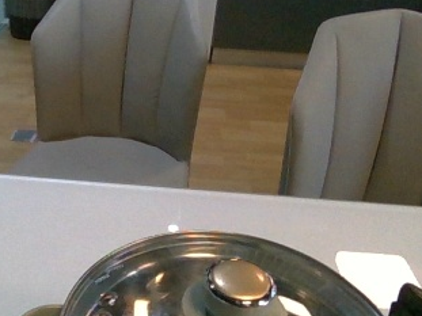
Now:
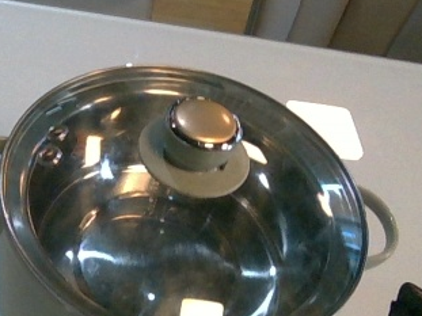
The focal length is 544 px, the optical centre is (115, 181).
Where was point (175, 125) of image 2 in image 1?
[213, 285]
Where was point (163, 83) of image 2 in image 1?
[201, 247]
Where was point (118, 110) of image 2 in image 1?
[161, 274]
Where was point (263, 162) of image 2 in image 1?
[305, 315]
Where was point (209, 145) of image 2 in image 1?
[247, 302]
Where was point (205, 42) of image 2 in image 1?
[240, 204]
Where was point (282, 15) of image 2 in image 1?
[313, 172]
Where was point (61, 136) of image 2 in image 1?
[111, 301]
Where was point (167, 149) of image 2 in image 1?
[208, 309]
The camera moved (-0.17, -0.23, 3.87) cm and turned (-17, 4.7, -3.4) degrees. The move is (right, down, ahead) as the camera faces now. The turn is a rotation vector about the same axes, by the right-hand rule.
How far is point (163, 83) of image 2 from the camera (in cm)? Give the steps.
In image 1: (201, 247)
Lens distortion: small
With the camera's turn undone = (201, 247) rotated by (17, -4.7, 3.4) degrees = (157, 88)
Shift in x = 157 − 163 = -6 px, too small to triangulate
Depth by eye ≈ 42.2 cm
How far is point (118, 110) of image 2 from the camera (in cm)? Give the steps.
In image 1: (161, 274)
Lens distortion: small
With the camera's turn undone = (161, 274) rotated by (17, -4.7, 3.4) degrees = (115, 113)
Shift in x = 115 − 118 = -3 px, too small to triangulate
Depth by eye ≈ 40.9 cm
